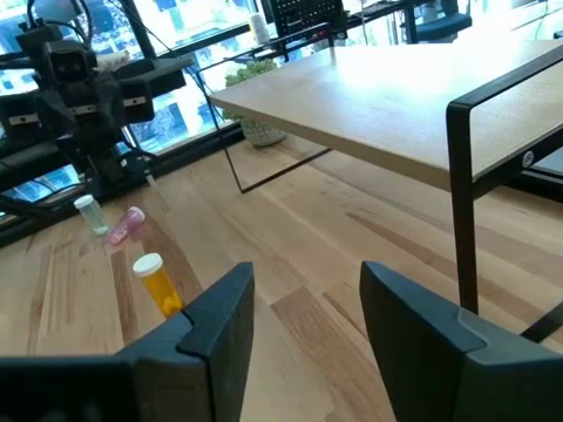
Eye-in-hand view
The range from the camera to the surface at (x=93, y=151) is 67 cm.
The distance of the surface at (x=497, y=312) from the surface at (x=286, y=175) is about 35 cm.
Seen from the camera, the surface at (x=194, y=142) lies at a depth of 79 cm.
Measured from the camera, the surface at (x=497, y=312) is 27 cm away.
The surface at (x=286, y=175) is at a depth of 57 cm.
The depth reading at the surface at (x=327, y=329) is 30 cm.
